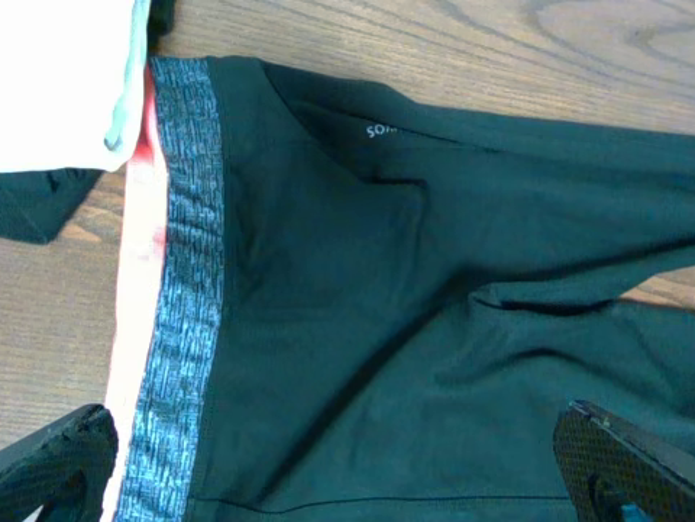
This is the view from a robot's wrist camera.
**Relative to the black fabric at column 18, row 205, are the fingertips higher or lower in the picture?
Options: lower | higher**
lower

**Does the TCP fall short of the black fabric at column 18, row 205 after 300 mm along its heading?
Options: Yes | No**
No

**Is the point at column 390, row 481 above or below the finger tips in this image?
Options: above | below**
below

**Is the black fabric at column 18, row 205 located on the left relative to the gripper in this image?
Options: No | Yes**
Yes

